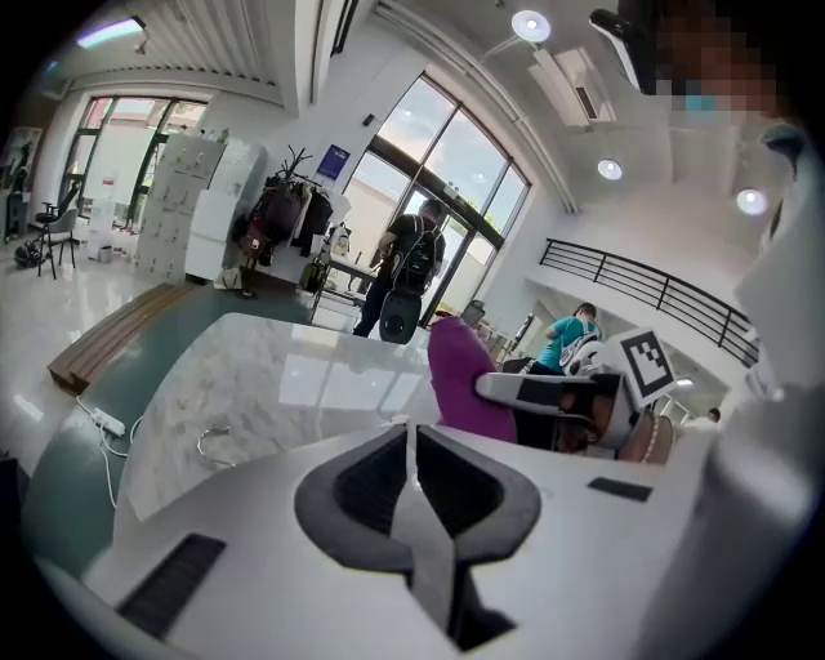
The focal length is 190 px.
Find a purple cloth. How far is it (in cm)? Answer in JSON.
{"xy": [459, 359], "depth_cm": 18.7}
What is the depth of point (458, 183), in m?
3.22
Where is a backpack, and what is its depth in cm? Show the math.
Location: (414, 259)
Opposite edges: (394, 250), (436, 258)
Span in the image = √((436 − 394)² + (258 − 250)²) = 43 px
Real span ≈ 32.0 cm
Depth = focal length × real span / span in the image = 190 × 32.0 / 43 = 141.4 cm
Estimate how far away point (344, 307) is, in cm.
289.9
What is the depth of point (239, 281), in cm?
181.2
